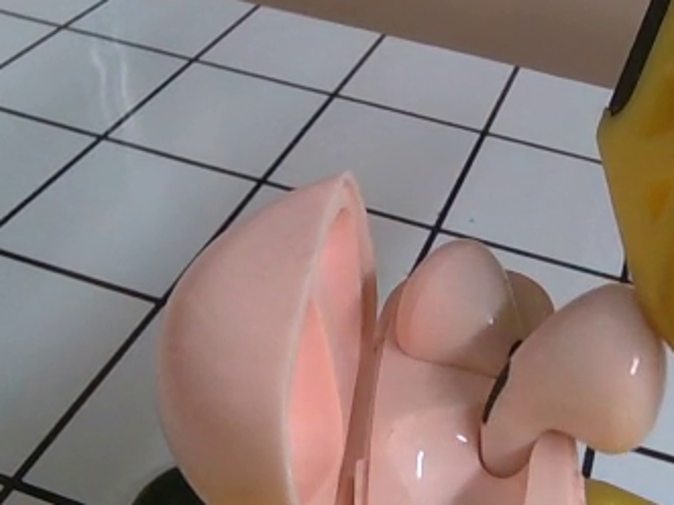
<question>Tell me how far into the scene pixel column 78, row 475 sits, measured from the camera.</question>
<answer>31.4 centimeters</answer>
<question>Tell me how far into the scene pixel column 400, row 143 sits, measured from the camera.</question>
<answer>48.0 centimeters</answer>
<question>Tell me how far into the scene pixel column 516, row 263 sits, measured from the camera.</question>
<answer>40.2 centimeters</answer>
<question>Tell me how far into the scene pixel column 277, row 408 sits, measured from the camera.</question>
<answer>6.3 centimeters</answer>
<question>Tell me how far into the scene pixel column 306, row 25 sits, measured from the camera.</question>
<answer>58.9 centimeters</answer>
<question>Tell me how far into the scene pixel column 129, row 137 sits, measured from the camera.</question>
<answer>47.9 centimeters</answer>
